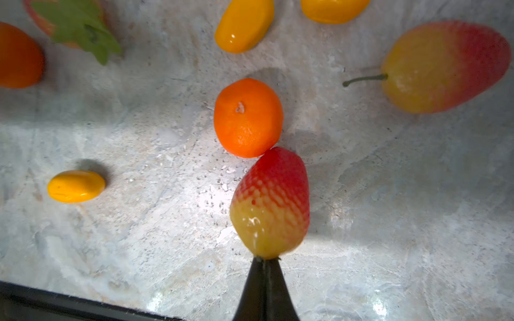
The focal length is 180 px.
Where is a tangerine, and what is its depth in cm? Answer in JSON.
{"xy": [247, 117], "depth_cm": 10.0}
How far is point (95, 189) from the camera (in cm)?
14.0
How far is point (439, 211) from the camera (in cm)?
11.8
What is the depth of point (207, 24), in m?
0.123
